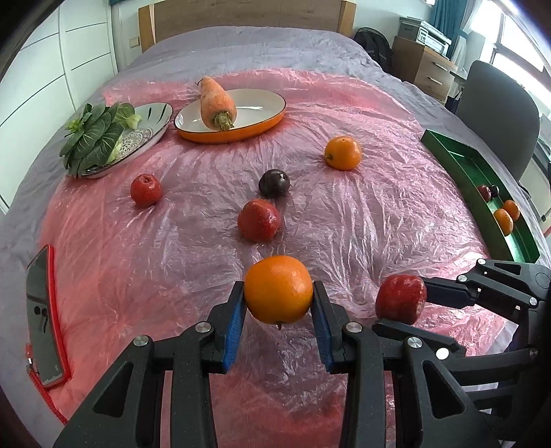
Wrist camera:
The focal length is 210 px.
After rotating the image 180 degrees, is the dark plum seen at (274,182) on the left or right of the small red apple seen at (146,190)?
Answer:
Left
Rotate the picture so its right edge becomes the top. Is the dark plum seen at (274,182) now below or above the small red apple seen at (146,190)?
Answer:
Above
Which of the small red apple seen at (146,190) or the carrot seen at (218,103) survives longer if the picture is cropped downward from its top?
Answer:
The small red apple
